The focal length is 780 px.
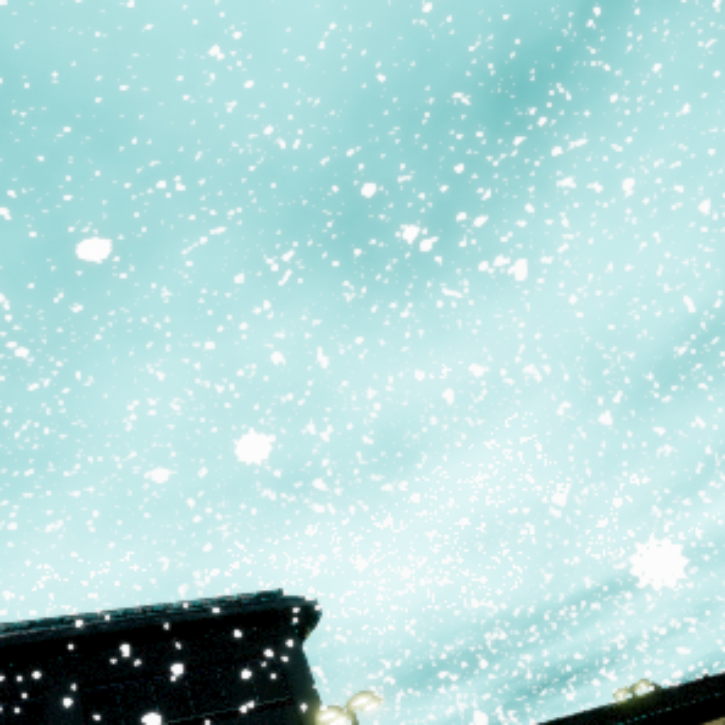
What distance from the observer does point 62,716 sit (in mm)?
21616

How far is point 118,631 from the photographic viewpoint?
23.2 meters

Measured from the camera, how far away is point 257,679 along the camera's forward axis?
25.6 meters

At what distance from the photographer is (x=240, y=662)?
2563 cm
